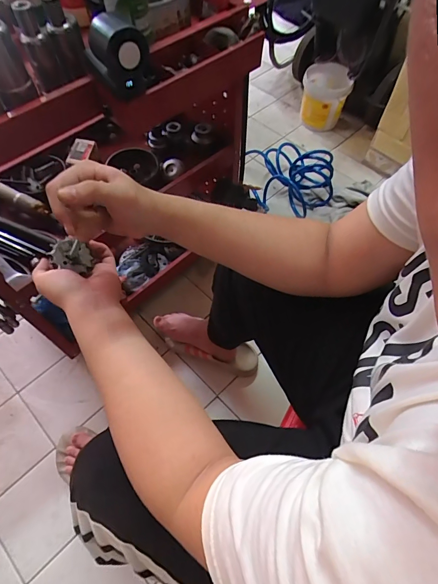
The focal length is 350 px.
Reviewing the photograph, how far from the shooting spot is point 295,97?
6.186ft

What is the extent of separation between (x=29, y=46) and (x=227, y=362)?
0.802 metres

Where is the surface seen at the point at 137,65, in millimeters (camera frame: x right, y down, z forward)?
(-111, -310, 481)

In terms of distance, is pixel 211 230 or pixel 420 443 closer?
pixel 420 443

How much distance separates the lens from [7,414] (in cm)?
98.4

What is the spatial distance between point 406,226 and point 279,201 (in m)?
1.142

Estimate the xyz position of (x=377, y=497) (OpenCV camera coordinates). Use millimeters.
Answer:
(64, 83, 142)

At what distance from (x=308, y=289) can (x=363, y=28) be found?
1.340 meters

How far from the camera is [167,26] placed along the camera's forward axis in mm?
648

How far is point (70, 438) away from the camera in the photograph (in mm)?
888

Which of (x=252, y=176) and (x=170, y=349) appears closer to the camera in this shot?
(x=170, y=349)

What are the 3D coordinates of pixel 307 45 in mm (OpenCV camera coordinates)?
(459, -1275, 1817)

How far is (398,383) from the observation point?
247 millimetres

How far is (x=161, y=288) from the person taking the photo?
112.4cm

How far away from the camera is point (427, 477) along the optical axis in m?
0.125

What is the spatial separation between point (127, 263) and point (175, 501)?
884 millimetres

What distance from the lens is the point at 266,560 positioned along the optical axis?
0.181 m

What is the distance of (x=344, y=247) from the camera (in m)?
0.422

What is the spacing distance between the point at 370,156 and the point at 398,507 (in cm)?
167.3

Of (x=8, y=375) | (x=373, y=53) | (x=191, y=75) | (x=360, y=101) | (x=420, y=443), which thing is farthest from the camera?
(x=360, y=101)

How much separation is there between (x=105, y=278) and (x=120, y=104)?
0.276 metres

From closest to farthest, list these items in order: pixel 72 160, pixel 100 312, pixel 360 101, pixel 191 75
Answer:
pixel 100 312 < pixel 191 75 < pixel 72 160 < pixel 360 101

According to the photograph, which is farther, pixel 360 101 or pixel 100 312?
pixel 360 101
